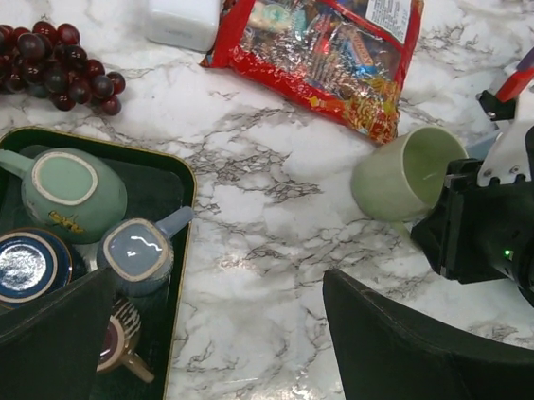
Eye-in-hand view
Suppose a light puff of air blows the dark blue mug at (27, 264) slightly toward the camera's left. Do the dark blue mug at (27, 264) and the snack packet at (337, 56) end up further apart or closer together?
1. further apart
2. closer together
1.
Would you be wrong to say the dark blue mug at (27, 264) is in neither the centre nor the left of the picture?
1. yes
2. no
1.
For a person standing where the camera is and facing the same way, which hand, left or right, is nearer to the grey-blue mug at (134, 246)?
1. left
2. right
1.
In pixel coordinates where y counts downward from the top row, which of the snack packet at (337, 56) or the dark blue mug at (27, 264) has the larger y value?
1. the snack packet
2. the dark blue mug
2.
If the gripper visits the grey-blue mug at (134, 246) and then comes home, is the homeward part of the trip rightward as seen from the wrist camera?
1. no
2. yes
2.
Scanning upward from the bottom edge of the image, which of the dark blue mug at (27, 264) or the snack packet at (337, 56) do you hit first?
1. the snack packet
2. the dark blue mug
2.
